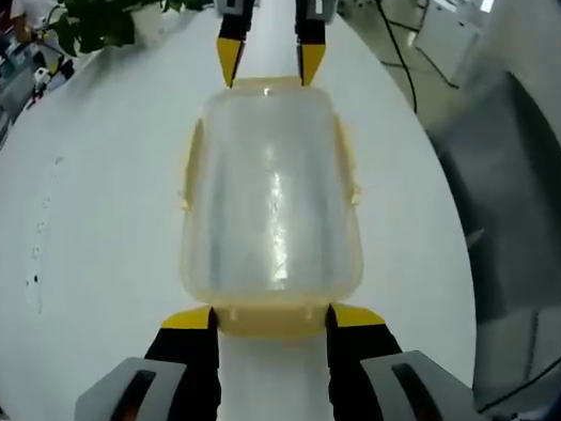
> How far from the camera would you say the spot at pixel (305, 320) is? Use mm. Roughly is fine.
115 mm.
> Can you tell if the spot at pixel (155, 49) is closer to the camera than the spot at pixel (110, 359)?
No.
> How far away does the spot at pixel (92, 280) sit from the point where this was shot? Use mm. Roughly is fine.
182 mm.
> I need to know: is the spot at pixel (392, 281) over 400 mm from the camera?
No.
